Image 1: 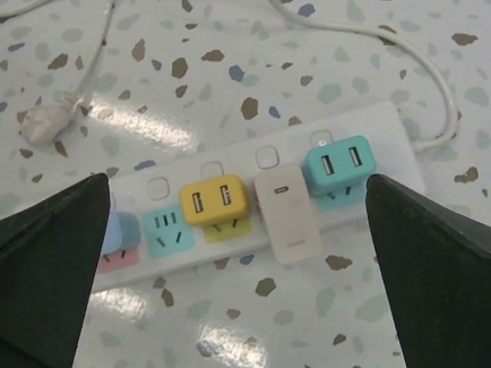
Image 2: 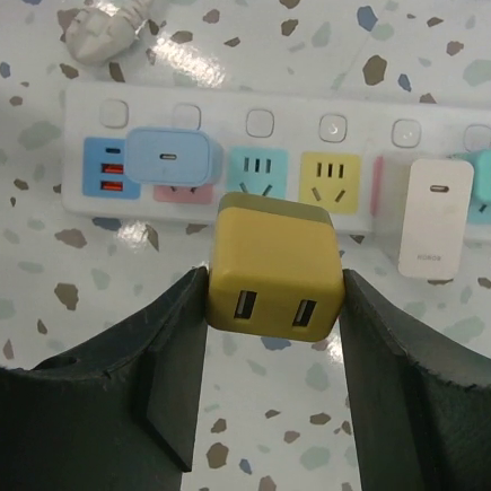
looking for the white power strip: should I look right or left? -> right
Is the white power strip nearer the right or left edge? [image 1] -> left
